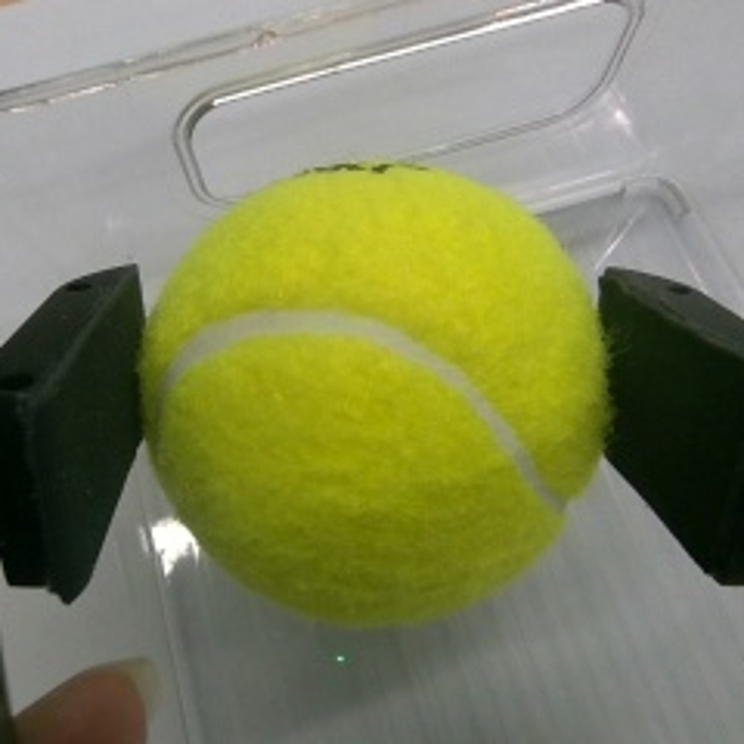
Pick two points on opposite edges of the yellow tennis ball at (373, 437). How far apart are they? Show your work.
Actual size ≈ 5.3 cm
Edge pixels: (373, 165), (373, 624)
Size in the image = 624 - 165 = 459 px
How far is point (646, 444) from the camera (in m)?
0.088
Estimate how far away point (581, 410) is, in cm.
7.4
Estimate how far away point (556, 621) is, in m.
0.131
